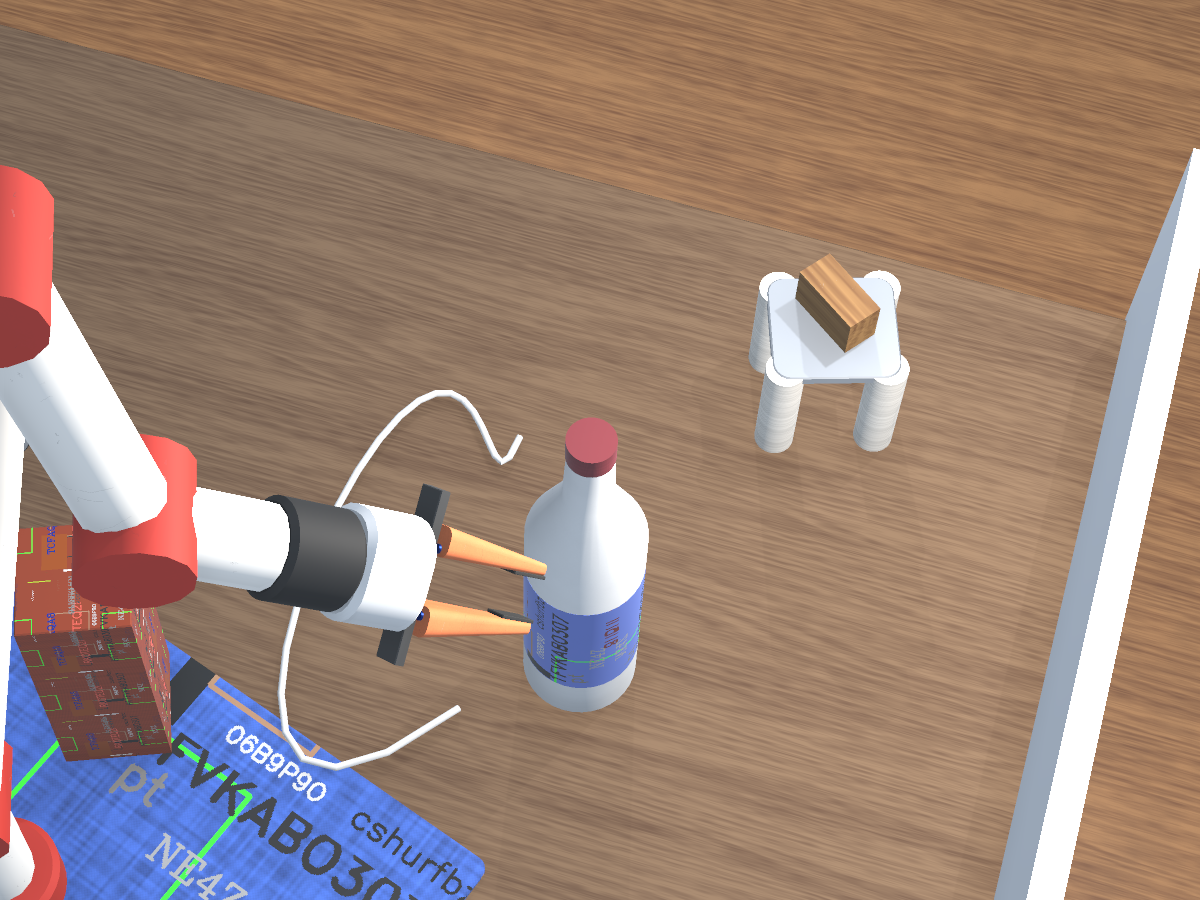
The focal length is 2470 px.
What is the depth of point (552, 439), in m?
1.75
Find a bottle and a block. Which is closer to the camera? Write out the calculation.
Bottle: at (585, 577), depth ≈ 148.0 cm
Block: at (837, 303), depth ≈ 166.3 cm
Compare the depths: 148.0 < 166.3
Closer: bottle
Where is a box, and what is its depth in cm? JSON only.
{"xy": [89, 657], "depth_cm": 148.3}
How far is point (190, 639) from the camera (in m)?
1.67
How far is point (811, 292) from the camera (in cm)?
167.6
